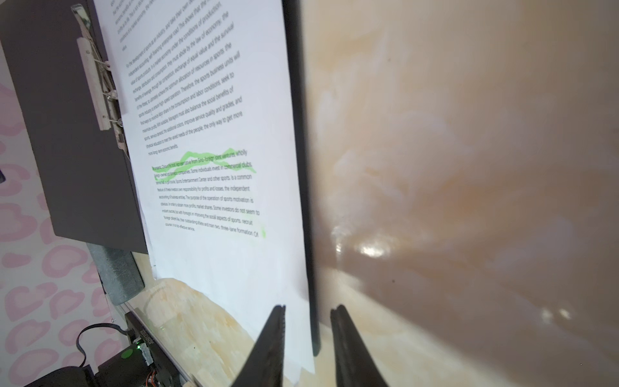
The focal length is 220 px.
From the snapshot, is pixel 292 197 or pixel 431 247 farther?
pixel 292 197

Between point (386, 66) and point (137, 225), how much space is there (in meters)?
0.30

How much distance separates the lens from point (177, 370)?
1.071 feet

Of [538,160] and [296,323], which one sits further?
[296,323]

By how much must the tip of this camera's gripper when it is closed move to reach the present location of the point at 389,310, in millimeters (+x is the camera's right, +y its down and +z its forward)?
(38, -1, 4)

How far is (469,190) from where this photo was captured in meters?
0.07

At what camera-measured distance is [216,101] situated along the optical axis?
127 mm

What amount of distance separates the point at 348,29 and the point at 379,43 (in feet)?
0.04

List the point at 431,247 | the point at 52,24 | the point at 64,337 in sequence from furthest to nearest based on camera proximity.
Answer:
1. the point at 64,337
2. the point at 52,24
3. the point at 431,247

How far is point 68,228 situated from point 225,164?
0.38 meters

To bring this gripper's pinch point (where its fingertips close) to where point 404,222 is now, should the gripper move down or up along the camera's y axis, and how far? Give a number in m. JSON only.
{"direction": "up", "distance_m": 0.040}

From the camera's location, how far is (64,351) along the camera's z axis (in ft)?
1.74

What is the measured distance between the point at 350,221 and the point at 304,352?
9.1cm

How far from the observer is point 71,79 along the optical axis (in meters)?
0.24

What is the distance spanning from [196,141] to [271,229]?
3.14 inches

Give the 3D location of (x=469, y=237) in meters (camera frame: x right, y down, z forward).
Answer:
(0.055, 0.014, 0.074)

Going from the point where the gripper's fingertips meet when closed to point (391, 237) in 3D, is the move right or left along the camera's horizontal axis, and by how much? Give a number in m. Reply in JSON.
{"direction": "right", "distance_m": 0.036}

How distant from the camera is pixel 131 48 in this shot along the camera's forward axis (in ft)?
0.57

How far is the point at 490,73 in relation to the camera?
6.2 cm

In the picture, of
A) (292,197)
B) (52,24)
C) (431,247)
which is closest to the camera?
(431,247)

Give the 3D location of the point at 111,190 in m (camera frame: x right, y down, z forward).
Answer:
(-0.236, -0.003, 0.260)

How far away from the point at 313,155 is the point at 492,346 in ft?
0.31

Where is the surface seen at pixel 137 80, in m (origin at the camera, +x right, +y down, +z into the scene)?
(-0.142, -0.088, 0.181)

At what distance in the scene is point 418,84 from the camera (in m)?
0.07

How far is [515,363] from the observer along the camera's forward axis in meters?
0.07

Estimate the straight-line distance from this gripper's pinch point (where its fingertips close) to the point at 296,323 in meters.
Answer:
0.04

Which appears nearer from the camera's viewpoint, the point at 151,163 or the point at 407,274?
the point at 407,274
